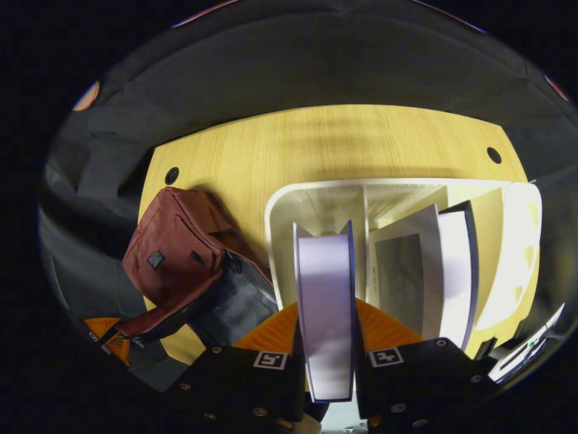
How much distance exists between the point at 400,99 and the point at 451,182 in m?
0.33

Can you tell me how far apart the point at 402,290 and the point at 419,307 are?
1.39 inches

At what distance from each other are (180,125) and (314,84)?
1.118 feet

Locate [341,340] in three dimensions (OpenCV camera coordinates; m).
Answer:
(0.028, 0.085, 0.091)

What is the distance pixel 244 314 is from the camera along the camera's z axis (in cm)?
29.0

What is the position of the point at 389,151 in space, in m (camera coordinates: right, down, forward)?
(0.198, -0.153, 0.330)

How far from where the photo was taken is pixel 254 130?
1.347ft

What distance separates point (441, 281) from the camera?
7.9 cm

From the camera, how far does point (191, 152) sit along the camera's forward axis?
1.501 feet

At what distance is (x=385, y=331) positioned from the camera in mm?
80

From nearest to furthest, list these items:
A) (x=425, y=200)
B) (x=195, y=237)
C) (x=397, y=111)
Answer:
(x=425, y=200) < (x=195, y=237) < (x=397, y=111)

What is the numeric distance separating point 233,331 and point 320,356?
0.932 feet

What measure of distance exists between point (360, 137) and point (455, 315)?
15.06 inches

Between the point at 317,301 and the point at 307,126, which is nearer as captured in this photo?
the point at 317,301

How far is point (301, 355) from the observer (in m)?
0.07

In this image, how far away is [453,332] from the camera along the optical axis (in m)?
0.07

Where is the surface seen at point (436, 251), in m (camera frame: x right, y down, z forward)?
(0.085, 0.023, 0.087)

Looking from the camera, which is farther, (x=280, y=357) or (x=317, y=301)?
(x=317, y=301)

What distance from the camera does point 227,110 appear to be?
35.7 centimetres

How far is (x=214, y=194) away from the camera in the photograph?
1.345 feet

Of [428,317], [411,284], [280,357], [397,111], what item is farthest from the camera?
[397,111]

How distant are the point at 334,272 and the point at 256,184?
0.31 m

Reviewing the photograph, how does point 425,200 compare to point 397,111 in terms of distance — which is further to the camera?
point 397,111
